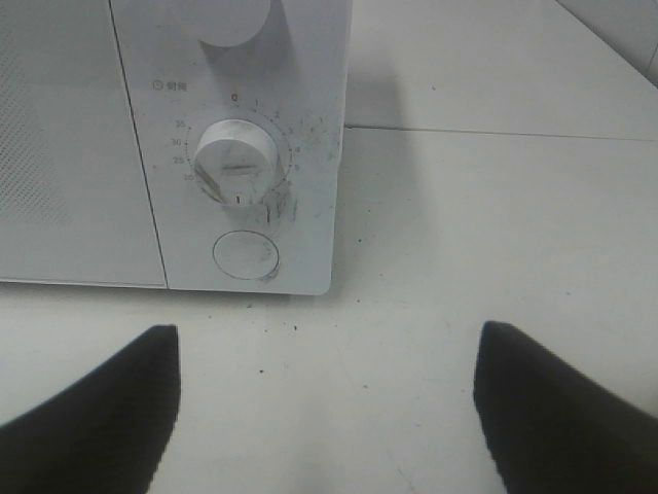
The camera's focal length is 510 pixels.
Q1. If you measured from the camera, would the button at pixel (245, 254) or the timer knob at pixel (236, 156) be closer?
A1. the timer knob

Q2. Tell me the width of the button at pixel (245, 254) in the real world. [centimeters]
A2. 3.5 centimeters

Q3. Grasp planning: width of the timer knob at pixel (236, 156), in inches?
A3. 1.5 inches

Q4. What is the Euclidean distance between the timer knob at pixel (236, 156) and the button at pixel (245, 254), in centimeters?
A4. 7.2 centimeters

